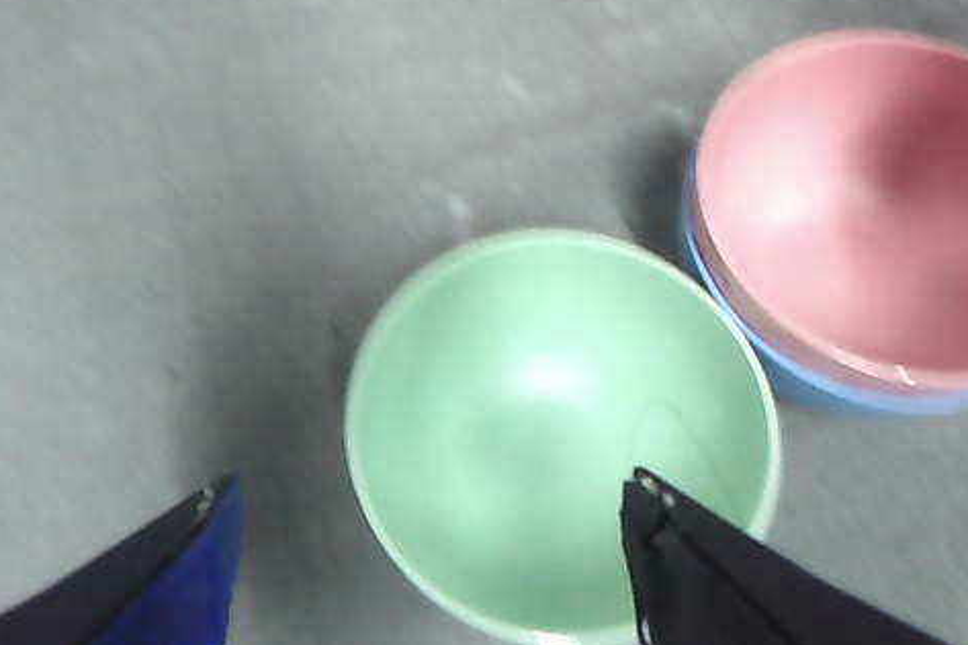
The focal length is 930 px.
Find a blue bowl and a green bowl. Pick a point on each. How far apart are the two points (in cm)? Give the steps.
Blue bowl: pixel (799, 383), depth ≈ 34.7 cm
Green bowl: pixel (545, 363), depth ≈ 39.8 cm
Gap across the image ≈ 8.8 cm
Depth gap = 39.8 - 34.7 = 5.1 cm
Distance = √(gap across the image² + depth gap²) = √(8.8² + 5.1²) = 10.2 cm
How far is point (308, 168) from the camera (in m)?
0.462
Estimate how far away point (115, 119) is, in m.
0.476
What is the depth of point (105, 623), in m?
0.089
